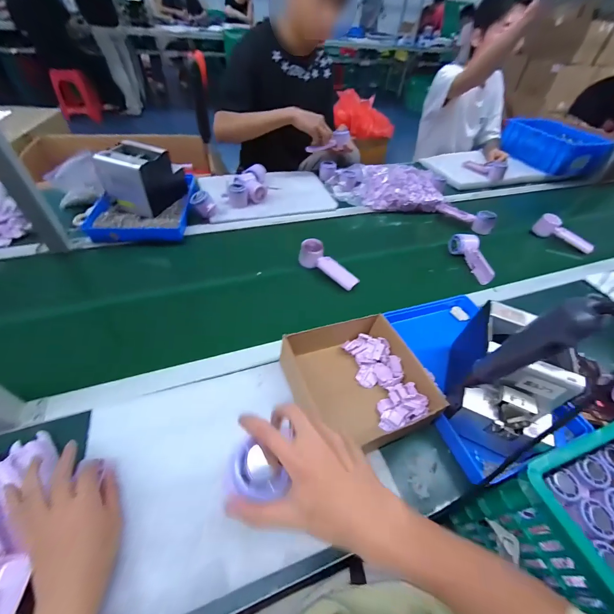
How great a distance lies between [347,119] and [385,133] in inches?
8.46

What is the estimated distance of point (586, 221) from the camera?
1145mm

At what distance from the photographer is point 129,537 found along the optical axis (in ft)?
1.203

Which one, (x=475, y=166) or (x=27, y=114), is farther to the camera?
(x=27, y=114)

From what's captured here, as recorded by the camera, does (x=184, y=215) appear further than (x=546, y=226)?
No

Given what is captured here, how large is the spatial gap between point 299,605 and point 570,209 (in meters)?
1.546

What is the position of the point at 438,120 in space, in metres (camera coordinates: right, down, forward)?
(0.532, -0.754, 1.169)

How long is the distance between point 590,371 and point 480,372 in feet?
1.314

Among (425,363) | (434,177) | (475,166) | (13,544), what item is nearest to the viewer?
(13,544)

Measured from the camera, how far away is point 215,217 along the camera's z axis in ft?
2.618

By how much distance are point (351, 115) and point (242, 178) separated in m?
0.912

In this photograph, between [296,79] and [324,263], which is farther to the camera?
[296,79]

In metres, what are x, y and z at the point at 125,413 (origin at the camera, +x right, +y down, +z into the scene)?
(-0.274, 0.160, 0.435)

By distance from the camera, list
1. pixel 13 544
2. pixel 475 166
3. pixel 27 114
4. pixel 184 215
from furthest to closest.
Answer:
pixel 27 114 → pixel 475 166 → pixel 184 215 → pixel 13 544

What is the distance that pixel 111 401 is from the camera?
446 mm

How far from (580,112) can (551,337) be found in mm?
2068

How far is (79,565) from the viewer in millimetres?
293

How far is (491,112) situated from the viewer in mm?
1230

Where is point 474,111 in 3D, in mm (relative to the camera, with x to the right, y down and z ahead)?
(683, -799, 1181)

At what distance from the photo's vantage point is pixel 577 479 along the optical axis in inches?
19.60

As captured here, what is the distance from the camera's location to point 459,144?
3.938 ft

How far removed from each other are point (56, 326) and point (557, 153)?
1662mm

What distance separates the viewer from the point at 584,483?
49.6 cm
